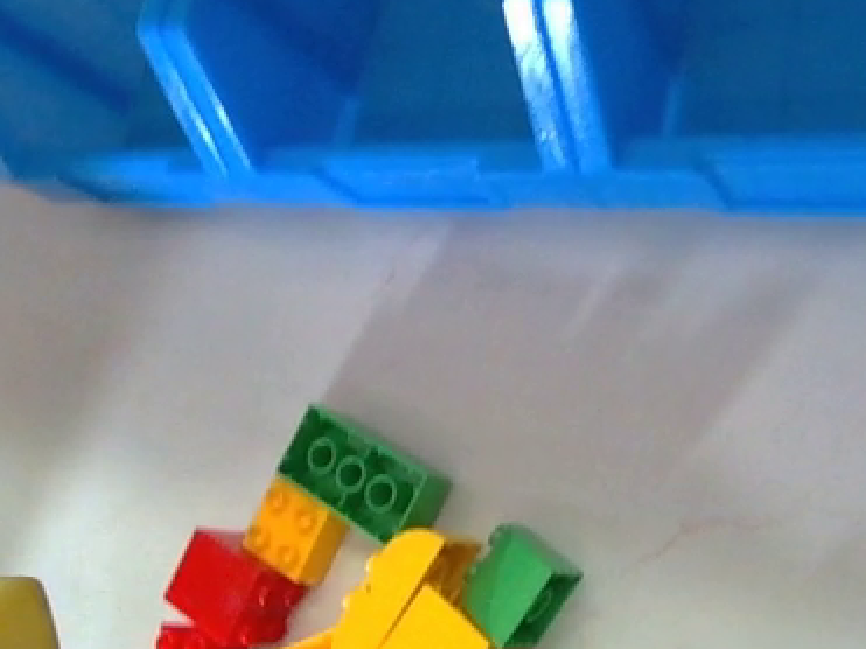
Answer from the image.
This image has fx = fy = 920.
From the camera's view, if the gripper moved a little leftward, would the space between it and the small yellow brick @ (292, 535) get larger or smaller?
(A) larger
(B) smaller
-> (B) smaller
If the green lego @ (521, 587) tows the small yellow brick @ (292, 535) behind it, which way is the pair heading in the image, right or left?
(A) right
(B) left
-> (A) right
If a flashlight at the green brick @ (386, 493) were aimed straight at the green lego @ (521, 587), which way across the photo would its beam point, right or left?
(A) right
(B) left
-> (A) right
